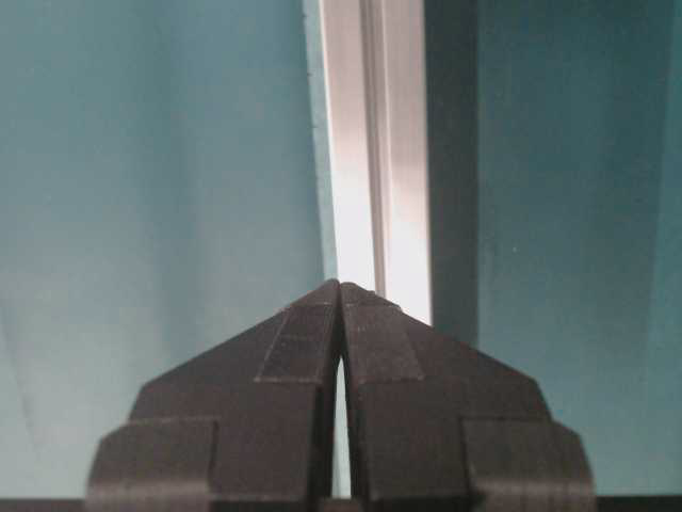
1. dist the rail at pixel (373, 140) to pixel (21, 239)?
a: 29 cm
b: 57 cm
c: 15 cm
c
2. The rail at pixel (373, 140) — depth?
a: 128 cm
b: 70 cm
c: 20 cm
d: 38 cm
c
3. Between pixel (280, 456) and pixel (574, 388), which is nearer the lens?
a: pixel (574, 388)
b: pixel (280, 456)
b
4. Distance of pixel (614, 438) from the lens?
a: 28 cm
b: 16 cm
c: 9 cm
a
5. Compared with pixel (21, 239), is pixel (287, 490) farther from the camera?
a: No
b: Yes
a
